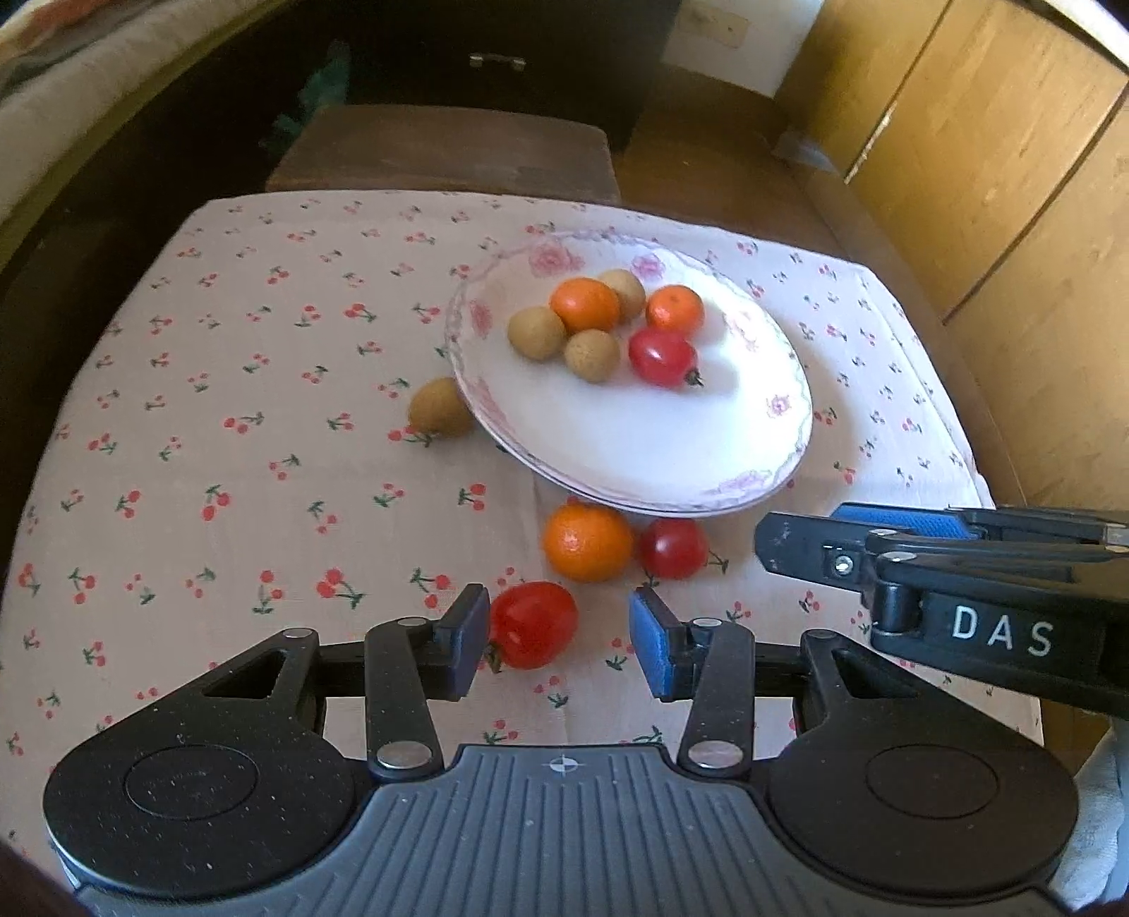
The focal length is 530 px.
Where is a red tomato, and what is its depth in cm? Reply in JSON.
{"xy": [661, 357], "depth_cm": 25.0}
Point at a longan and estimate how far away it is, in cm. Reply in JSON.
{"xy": [441, 407], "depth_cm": 21.6}
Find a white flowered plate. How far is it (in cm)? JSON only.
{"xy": [678, 465], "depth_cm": 24.4}
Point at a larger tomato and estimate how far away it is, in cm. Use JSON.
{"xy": [533, 623], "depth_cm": 16.8}
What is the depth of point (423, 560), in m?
0.202
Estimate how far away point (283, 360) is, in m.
0.233
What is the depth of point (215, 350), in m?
0.226
